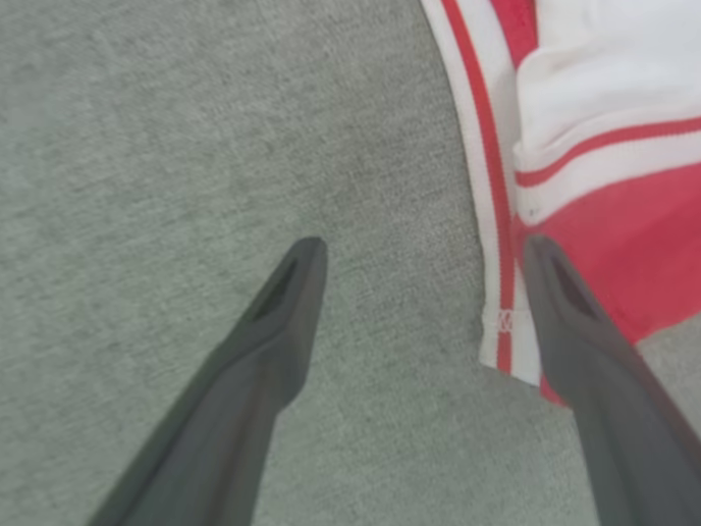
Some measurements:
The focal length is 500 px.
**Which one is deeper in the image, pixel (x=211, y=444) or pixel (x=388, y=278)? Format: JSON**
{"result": "pixel (x=388, y=278)"}

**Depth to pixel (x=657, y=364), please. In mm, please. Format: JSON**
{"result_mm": 131}

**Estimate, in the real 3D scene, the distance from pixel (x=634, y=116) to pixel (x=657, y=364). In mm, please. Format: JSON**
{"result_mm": 71}

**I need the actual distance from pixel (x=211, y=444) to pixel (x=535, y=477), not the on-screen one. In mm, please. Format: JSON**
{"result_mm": 103}

